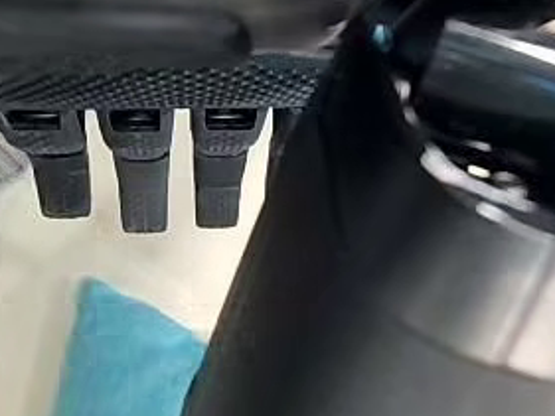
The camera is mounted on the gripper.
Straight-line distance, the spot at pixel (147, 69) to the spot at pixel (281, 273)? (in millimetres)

34 millimetres

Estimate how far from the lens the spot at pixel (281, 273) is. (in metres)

0.077 metres

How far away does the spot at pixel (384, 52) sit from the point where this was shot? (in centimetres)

6.8 centimetres

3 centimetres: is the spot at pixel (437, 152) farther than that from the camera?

yes

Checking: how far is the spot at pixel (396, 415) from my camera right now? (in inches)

2.7 inches

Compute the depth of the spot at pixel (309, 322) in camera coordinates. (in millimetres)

73 millimetres

